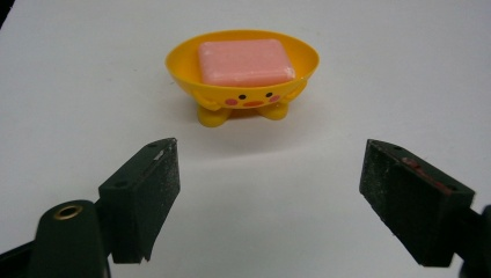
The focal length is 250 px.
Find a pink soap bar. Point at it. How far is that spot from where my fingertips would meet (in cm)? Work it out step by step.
Where the fingertips would meet: at (267, 155), depth ≈ 11.4 cm
Pink soap bar: at (239, 63), depth ≈ 20.3 cm
Ahead = object depth - fingertip depth = 20.3 - 11.4 = 8.9 cm
Right of the fingertips ≈ -1.5 cm
Down from the fingertips ≈ -6.9 cm
Total distance = √(ahead² + right² + down²) = √(8.9² + (-1.5)² + (-6.9)²) = 11.4 cm
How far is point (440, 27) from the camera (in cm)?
38.2
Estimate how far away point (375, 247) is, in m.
0.185
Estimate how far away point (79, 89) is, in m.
0.244
